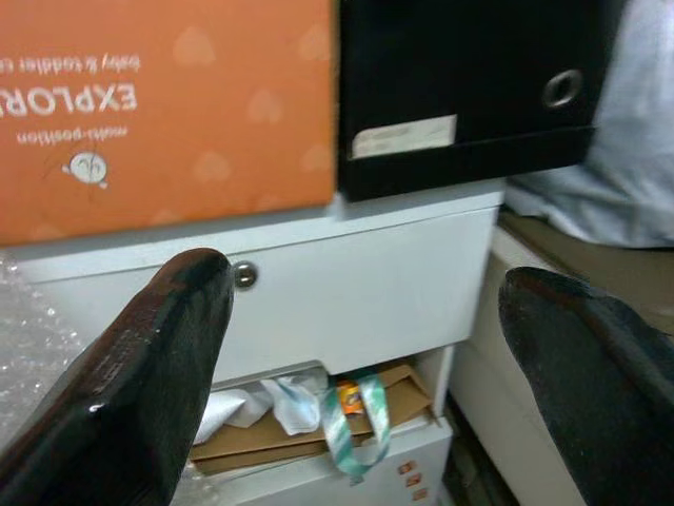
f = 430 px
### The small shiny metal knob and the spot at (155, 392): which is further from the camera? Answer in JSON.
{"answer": "small shiny metal knob"}

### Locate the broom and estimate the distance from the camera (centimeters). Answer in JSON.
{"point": null, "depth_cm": null}

